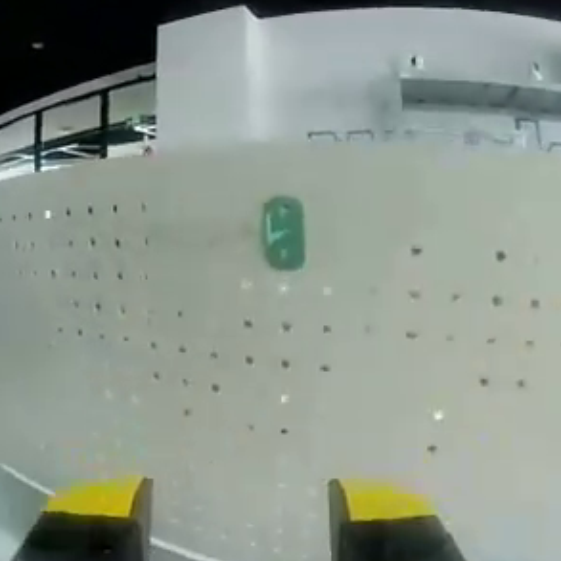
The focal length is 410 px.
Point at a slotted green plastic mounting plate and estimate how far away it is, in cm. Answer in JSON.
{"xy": [282, 226], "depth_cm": 24.4}
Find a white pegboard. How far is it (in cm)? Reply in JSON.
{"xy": [470, 345], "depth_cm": 21.2}
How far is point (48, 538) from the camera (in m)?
0.064
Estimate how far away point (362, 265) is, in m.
0.229
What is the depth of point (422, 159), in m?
0.204
